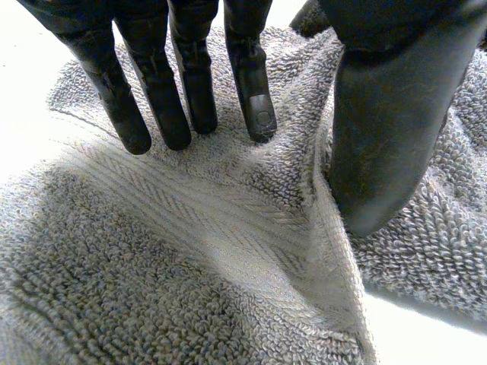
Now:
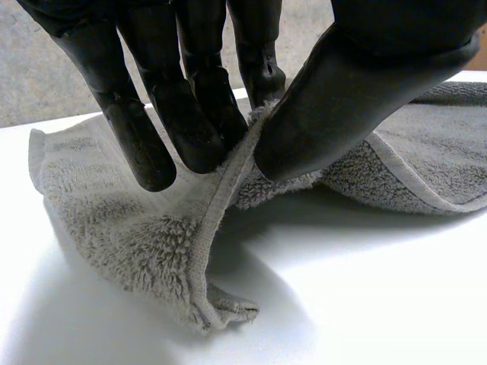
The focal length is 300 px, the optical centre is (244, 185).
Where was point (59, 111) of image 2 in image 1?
out of view
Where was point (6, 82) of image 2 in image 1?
out of view
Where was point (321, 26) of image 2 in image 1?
out of view
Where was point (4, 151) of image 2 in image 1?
out of view
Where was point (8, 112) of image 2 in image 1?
out of view
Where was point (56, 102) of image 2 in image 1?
out of view
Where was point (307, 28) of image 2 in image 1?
out of view
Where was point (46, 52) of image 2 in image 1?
out of view
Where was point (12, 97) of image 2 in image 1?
out of view
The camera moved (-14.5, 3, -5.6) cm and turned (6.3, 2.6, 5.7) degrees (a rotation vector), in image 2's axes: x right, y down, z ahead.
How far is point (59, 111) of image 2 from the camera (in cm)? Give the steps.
In image 1: out of view, so can't triangulate
Estimated depth: about 56.7 cm
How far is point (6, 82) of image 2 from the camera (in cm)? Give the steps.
In image 1: out of view, so can't triangulate
Estimated depth: about 51.4 cm
